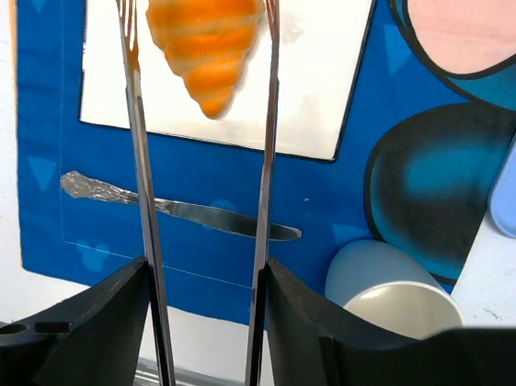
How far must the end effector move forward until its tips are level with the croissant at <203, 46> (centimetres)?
17
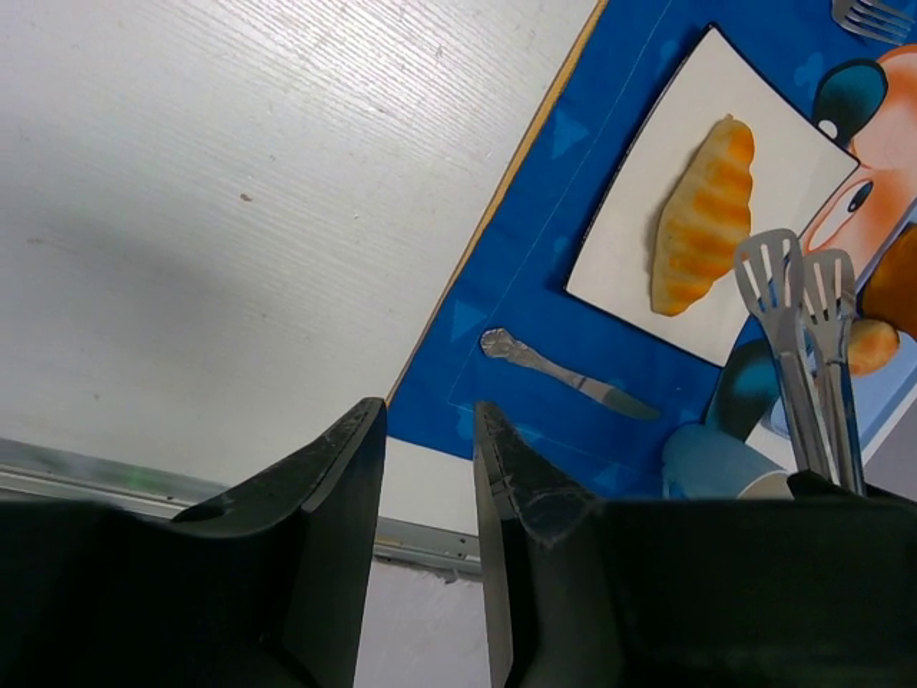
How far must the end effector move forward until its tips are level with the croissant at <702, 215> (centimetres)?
27
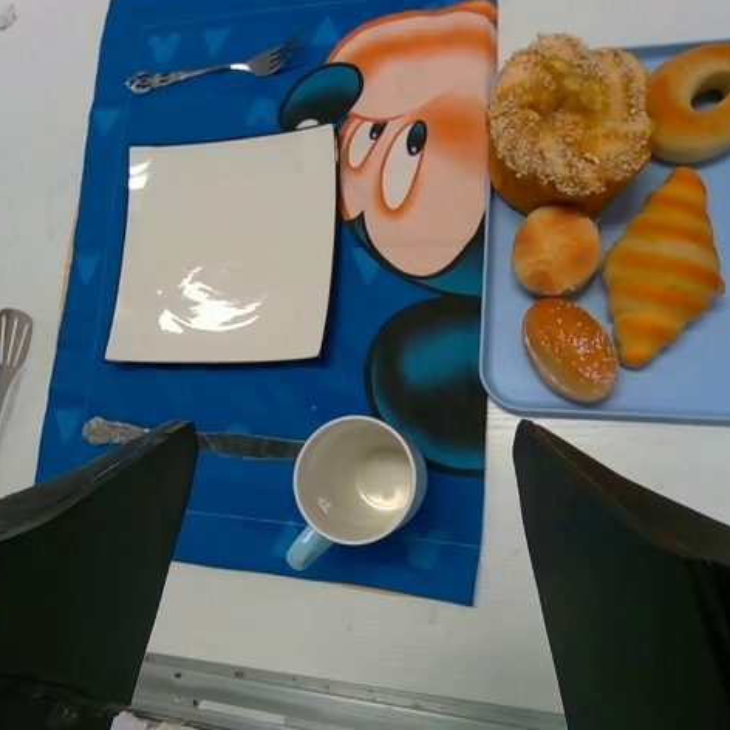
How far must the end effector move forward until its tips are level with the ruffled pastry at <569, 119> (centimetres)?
33
